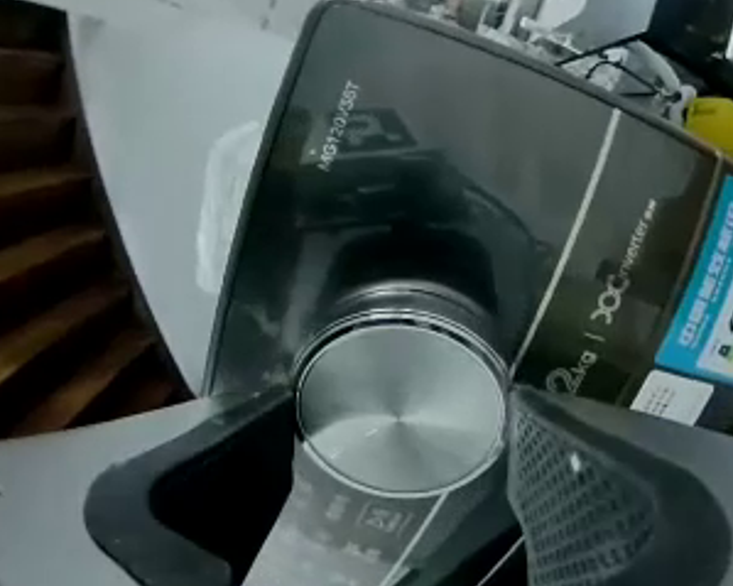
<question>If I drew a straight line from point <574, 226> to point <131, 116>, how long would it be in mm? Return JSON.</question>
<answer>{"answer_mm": 1963}</answer>
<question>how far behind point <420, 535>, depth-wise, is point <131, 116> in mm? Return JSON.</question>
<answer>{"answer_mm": 1319}</answer>
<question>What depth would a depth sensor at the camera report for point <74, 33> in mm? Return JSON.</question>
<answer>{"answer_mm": 1234}</answer>
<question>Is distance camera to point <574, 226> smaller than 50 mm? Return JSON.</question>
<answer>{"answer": false}</answer>
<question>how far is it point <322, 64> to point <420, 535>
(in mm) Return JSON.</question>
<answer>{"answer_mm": 169}</answer>
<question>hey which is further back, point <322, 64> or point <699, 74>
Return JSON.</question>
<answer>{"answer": "point <699, 74>"}</answer>
